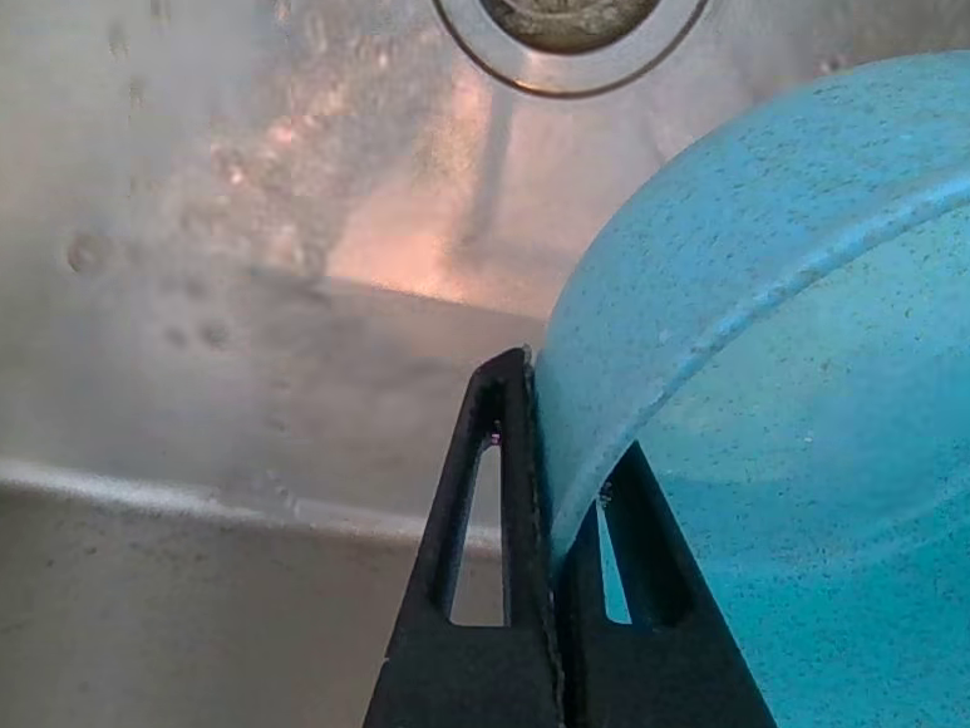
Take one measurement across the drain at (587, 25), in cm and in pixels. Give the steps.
Real size ≈ 9.7 cm
Edge pixels: (447, 25), (690, 25)
Apparent size = 690 - 447 = 243 px
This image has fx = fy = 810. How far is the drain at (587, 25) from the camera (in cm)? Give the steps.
Distance from the camera = focal length * real size / apparent size = 810 * 9.7 / 243 = 32.3 cm
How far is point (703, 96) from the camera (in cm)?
33.2
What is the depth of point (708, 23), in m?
0.318
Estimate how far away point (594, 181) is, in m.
0.342
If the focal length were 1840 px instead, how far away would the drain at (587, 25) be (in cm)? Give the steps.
Distance from the camera = focal length * real size / apparent size = 1840 * 9.7 / 243 = 73.4 cm
